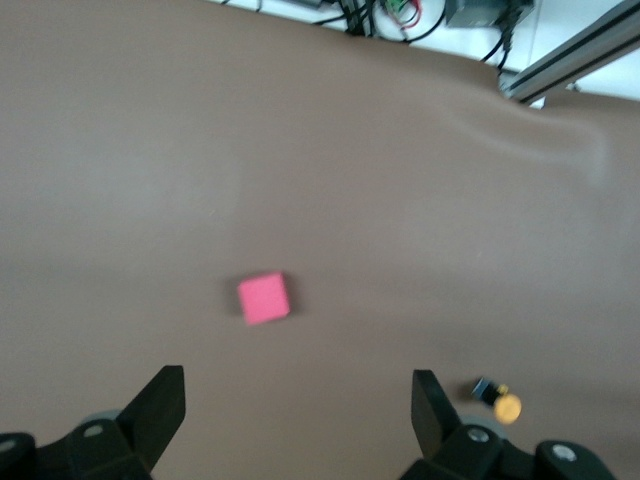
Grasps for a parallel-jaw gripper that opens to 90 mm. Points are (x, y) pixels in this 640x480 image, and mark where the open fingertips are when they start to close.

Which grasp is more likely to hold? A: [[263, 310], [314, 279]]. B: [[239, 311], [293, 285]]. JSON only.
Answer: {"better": "B", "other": "finger_hits_object"}

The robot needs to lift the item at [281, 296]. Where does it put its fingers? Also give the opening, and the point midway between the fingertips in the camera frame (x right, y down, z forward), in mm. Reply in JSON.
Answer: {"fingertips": [[238, 302], [292, 287]], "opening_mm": 83, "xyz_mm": [-86, 76, 580]}

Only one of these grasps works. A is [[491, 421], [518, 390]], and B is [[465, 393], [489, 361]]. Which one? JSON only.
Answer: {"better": "A", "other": "misses"}

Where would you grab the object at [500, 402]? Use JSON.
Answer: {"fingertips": [[484, 414], [509, 383]]}

